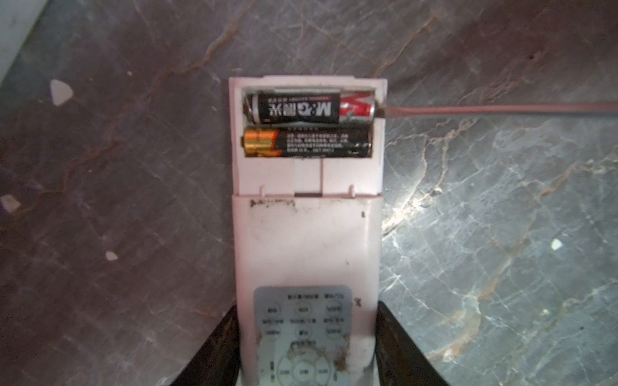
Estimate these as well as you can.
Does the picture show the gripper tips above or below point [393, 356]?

above

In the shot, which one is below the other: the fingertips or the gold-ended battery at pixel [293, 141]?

the fingertips

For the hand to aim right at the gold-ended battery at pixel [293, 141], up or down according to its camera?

up

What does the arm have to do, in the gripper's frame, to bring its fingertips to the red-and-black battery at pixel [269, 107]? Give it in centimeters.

left by 1.1, then up by 7.9, then forward by 1.5

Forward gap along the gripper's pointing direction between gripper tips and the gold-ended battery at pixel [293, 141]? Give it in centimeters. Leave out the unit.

1.2

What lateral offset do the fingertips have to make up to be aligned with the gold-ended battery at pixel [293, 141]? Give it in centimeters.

left by 0.4

